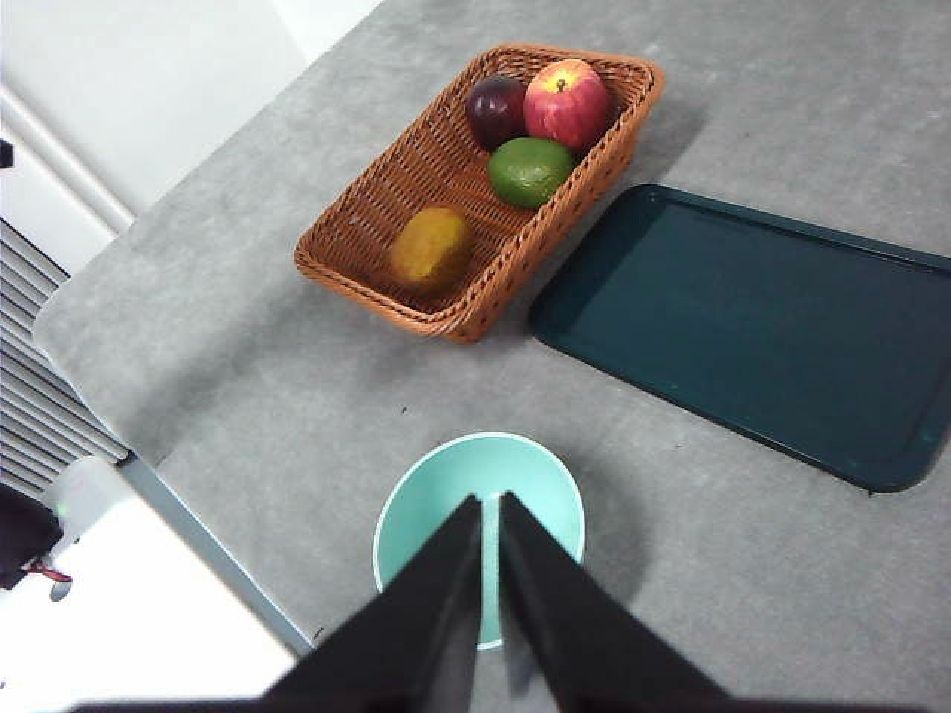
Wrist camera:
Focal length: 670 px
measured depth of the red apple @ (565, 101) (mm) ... 512
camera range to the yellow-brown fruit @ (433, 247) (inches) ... 19.8
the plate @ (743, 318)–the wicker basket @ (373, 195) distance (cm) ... 31.4
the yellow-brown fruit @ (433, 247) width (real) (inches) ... 2.8
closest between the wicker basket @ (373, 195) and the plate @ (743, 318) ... plate
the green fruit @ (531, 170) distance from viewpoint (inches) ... 20.0
